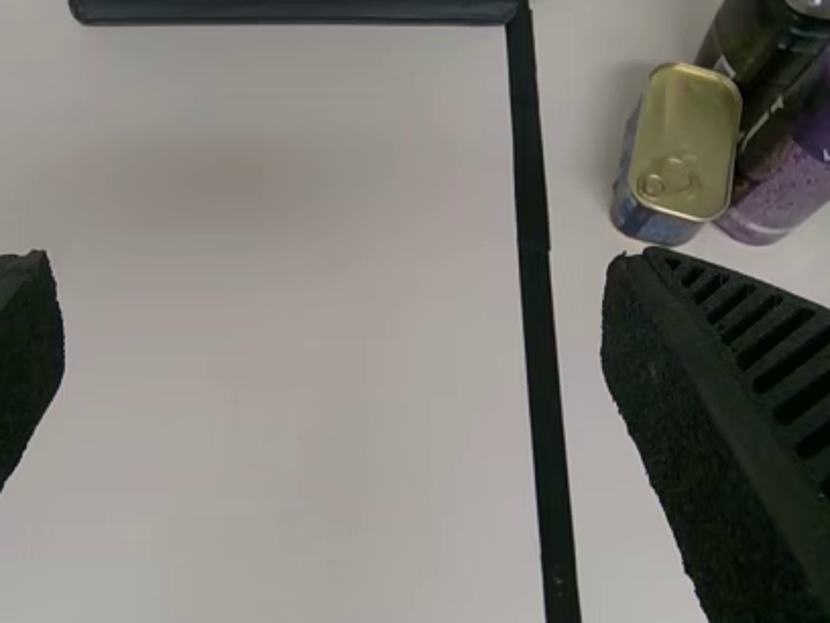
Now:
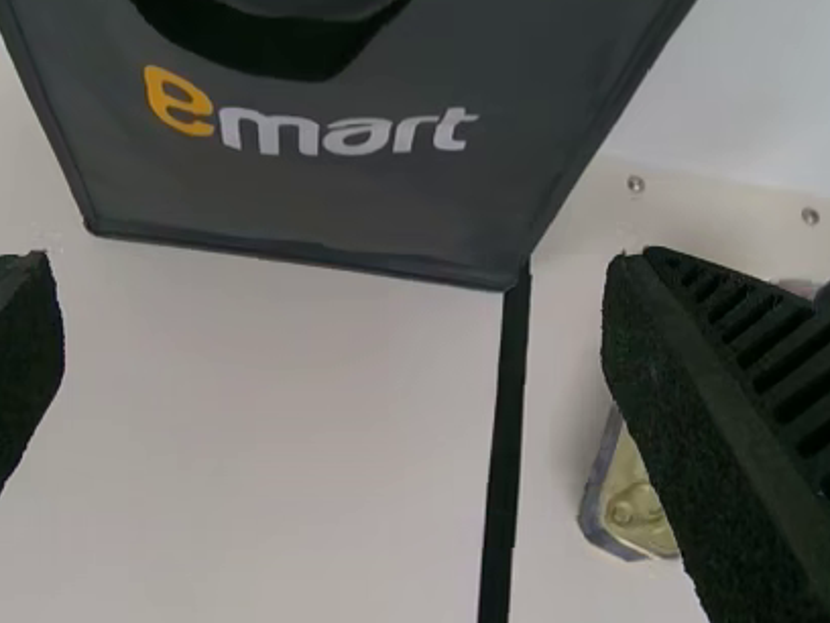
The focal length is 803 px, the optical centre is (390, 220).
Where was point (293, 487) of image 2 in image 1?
[320, 224]
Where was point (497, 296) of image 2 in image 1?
[498, 29]
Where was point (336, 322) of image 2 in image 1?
[339, 73]
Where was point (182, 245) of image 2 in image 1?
[171, 21]
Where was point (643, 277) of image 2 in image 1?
on the gripper
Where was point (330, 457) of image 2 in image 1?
[352, 192]
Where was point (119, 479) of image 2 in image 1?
[143, 238]
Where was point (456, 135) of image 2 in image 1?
out of view
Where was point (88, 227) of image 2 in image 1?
[74, 12]
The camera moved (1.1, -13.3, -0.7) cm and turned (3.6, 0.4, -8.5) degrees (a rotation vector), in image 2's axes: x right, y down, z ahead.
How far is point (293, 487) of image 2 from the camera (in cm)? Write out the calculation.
Same point in image 1: (320, 224)
Lens distortion: small
Corrected for the turn = (320, 224) rotated by (-3.6, -0.4, 8.5) degrees = (311, 264)
Parallax in y = 264 - 487 = -223 px
Pixels from centre = 264 - 220 = 44 px
Depth = (focal length * move down - pixels from centre * move ahead) / parallax = (803 * (-13.3) - 44 * (-0.7)) / (-223) = (-10679.9 - (-30.8)) / (-223) = -10649.1 / (-223) = 47.8 cm
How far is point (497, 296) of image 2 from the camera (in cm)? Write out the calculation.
Same point in image 1: (498, 29)
Lens distortion: small
Corrected for the turn = (498, 29) rotated by (-3.6, -0.4, 8.5) degrees = (514, 99)
Parallax in y = 99 - 296 = -197 px
Pixels from centre = 99 - 220 = -121 px
Depth = (focal length * move down - pixels from centre * move ahead) / parallax = (803 * (-13.3) - (-121) * (-0.7)) / (-197) = (-10679.9 - 84.7) / (-197) = -10764.6 / (-197) = 54.6 cm
